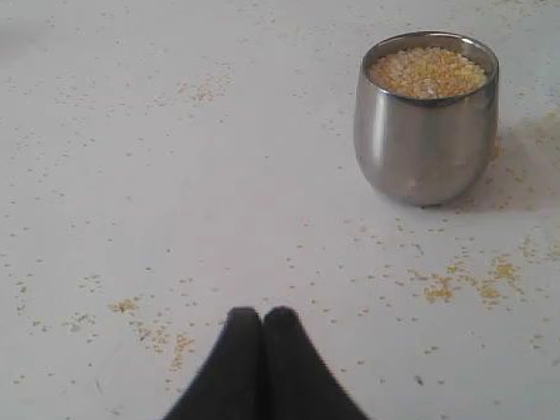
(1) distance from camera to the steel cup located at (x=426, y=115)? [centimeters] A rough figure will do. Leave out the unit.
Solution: 29
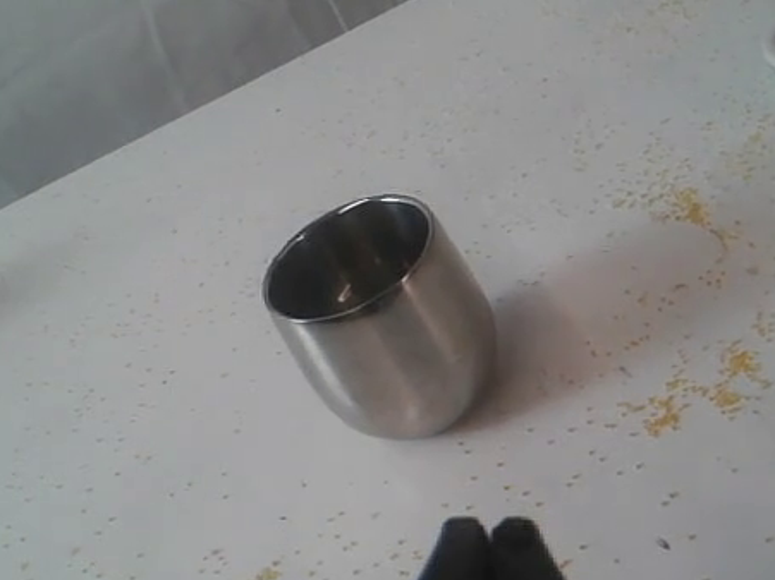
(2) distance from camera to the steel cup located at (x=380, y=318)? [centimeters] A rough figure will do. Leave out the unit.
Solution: 28
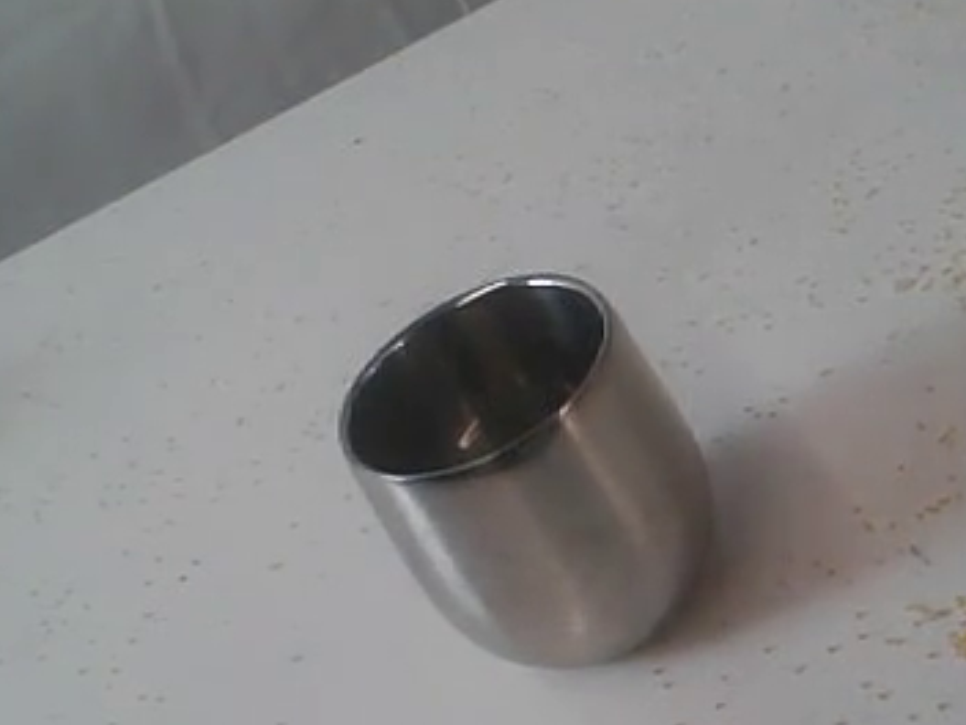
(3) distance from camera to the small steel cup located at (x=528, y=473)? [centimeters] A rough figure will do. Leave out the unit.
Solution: 28
